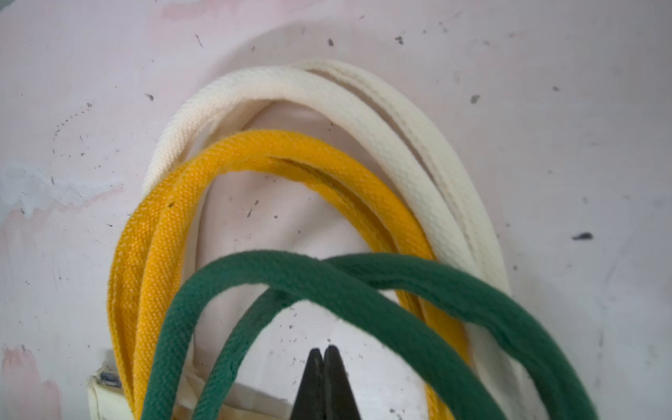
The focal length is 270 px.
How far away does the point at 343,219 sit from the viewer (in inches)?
5.02

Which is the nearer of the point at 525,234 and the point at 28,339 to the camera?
the point at 525,234

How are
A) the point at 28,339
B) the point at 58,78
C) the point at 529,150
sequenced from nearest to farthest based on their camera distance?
the point at 529,150, the point at 58,78, the point at 28,339

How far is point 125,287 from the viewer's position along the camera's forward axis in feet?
0.420

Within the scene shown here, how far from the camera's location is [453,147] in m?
0.112

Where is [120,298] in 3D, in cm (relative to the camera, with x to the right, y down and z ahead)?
(-11.1, 4.2, 13.0)

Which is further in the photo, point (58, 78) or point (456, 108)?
point (58, 78)

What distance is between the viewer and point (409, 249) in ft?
0.313

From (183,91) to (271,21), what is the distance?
0.065m

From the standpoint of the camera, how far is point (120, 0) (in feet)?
0.534

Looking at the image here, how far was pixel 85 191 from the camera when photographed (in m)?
0.188

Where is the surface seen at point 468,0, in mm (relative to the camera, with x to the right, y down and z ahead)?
(51, -75, 106)

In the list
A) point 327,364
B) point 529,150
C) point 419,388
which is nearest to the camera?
point 327,364

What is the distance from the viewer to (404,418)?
0.419 ft

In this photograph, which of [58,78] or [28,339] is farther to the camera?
[28,339]

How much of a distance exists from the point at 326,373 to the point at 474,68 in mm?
116

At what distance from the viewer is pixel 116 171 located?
176mm

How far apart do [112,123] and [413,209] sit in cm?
20.4

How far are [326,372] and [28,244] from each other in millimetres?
305

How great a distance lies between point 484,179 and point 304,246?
0.084 m

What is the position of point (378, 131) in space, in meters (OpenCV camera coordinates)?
(0.015, -0.026, 0.097)

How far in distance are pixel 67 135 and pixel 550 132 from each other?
29.7cm

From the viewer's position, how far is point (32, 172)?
20.9 centimetres
